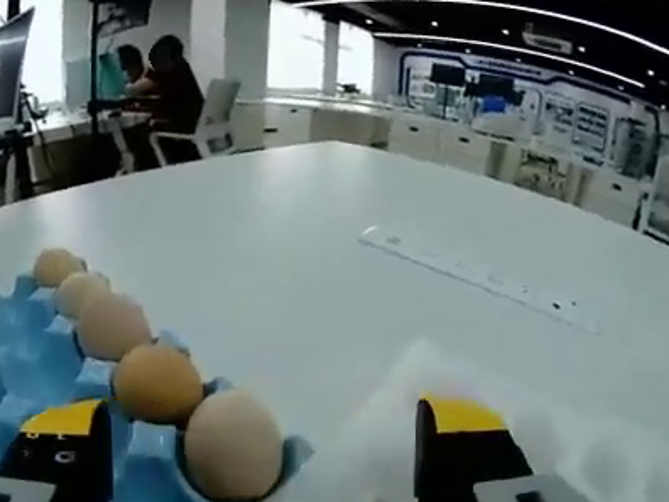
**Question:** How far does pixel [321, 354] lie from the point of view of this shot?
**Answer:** Approximately 0.241 metres.

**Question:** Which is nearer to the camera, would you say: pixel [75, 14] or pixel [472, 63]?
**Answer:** Pixel [75, 14].

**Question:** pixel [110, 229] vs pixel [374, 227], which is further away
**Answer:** Pixel [374, 227].

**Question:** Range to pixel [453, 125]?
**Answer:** Approximately 2.455 metres.

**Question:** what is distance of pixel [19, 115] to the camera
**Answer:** Approximately 0.429 metres.

